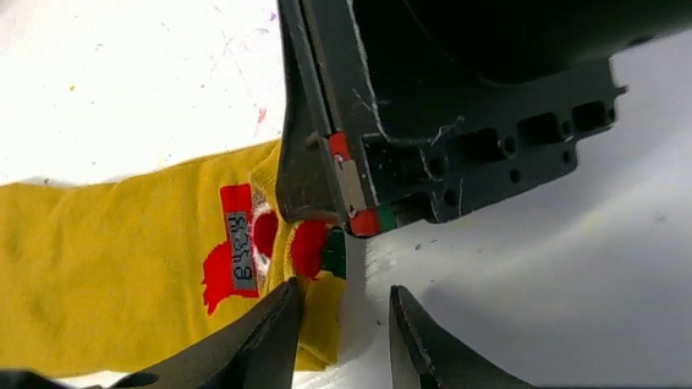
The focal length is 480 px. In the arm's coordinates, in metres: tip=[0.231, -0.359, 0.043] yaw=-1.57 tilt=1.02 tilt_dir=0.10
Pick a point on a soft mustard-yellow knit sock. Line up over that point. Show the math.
Soft mustard-yellow knit sock: pixel (102, 277)
Going straight down, the gripper lands at: (360, 296)
Gap right in the picture: about -0.103 m
Gap up in the picture: about 0.006 m
Picture right, in the arm's axes = (cos(yaw), sin(yaw)) = (cos(-1.57), sin(-1.57)) = (0.001, -1.000)
Picture up, in the arm's axes = (-sin(yaw), cos(yaw)) = (1.000, 0.001)
Move = gap right * picture right + gap up * picture up = -0.103 * (0.001, -1.000) + 0.006 * (1.000, 0.001) = (0.006, 0.103) m
New position = tip + move = (0.231, -0.359) + (0.006, 0.103) = (0.237, -0.256) m
Length of the move = sqrt(0.006^2 + 0.103^2) = 0.103 m
Lined up before moving (within 0.02 m)? 0.103 >= 0.02, so no
